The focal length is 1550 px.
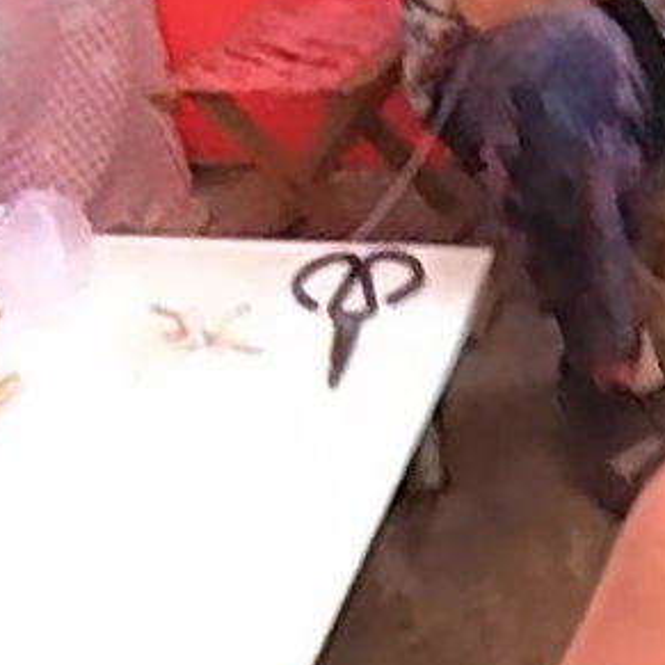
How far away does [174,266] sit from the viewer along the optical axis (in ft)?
4.193

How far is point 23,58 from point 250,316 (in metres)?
0.533

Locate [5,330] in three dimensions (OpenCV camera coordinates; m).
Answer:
(-0.245, -0.002, 1.163)

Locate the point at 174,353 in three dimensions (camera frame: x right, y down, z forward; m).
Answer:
(-0.120, 0.015, 1.182)

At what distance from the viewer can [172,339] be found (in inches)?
46.70

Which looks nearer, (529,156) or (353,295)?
(529,156)

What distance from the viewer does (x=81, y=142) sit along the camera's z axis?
1.665 metres

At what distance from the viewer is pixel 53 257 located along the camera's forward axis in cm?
122.0

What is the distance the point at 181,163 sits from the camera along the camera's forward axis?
5.784 feet

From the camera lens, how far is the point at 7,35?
154.1 centimetres

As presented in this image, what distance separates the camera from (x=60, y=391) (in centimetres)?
117.8

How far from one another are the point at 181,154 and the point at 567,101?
0.762 metres

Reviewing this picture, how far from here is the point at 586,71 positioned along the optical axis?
105.1 cm

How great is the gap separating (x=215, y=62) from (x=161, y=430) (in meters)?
0.482

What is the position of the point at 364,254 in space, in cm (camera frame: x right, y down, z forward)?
(2.6, -6.4, 126.2)

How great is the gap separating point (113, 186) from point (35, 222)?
18.84 inches

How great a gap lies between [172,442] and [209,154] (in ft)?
2.359

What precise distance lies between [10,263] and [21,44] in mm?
441

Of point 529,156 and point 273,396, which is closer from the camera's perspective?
point 529,156

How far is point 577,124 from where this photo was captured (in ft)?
3.567
